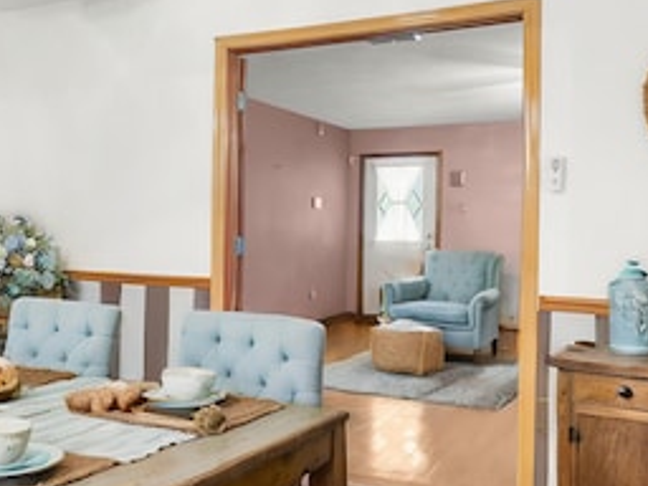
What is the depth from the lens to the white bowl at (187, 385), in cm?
199.6
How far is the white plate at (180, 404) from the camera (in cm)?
195.8
